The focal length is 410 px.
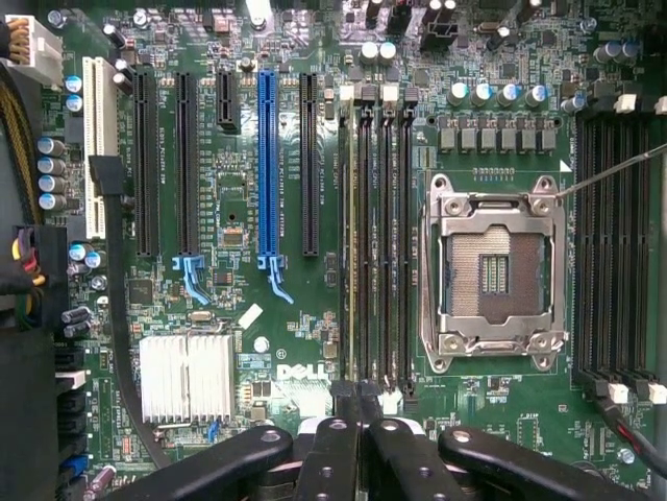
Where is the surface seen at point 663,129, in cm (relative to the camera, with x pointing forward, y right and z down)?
(21.4, 17.5, -6.6)

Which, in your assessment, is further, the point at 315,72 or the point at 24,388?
the point at 315,72

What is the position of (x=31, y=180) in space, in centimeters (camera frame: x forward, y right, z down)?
(19.9, -14.8, -3.7)

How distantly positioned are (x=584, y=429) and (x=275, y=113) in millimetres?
233

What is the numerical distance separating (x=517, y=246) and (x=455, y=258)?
0.033 meters

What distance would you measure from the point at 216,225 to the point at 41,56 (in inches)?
4.34

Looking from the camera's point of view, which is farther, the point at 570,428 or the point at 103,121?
the point at 570,428

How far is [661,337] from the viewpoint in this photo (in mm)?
216

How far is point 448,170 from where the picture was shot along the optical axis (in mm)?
213

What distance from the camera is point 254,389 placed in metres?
0.213

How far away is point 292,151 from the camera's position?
0.210 metres

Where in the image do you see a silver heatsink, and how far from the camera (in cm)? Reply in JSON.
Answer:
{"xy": [189, 377], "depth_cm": 20.3}

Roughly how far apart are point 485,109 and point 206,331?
184mm

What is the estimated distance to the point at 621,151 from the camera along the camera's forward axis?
0.213 metres

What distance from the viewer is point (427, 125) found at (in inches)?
8.33

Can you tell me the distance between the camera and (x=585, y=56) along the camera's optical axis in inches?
8.38

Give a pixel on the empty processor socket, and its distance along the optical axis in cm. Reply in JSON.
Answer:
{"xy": [495, 273], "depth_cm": 21.3}

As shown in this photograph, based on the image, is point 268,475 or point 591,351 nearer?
point 268,475

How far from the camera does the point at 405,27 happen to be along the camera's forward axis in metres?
0.207
